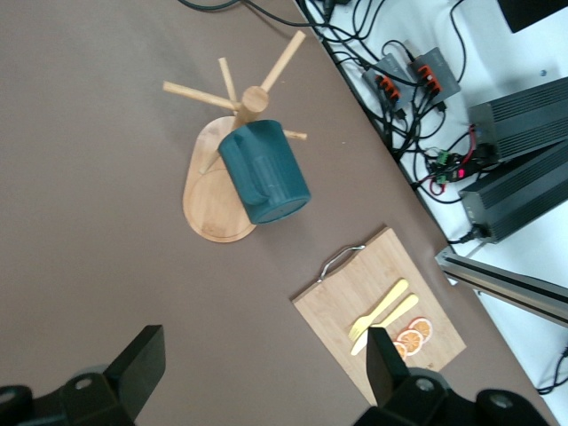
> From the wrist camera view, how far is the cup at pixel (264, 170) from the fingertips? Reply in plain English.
The gap from the gripper tips to the cup at pixel (264, 170) is around 22.2 cm.
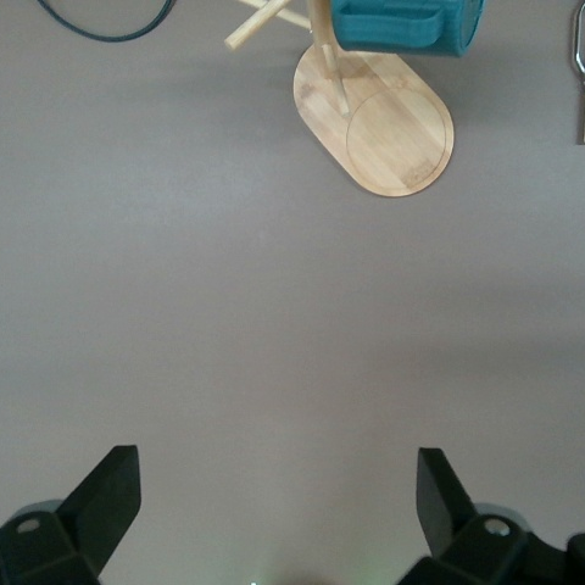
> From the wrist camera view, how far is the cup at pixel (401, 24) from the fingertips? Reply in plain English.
The gap from the gripper tips to the cup at pixel (401, 24) is around 30.8 cm.
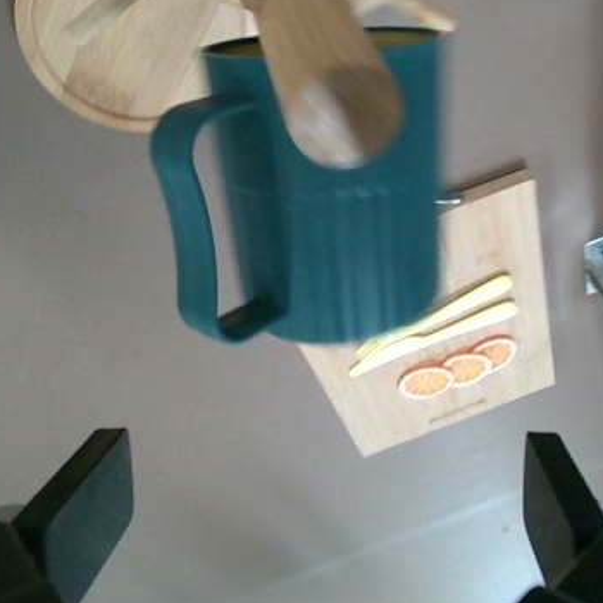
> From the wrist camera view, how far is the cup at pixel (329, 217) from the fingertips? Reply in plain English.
The gap from the gripper tips to the cup at pixel (329, 217) is around 6.3 cm.
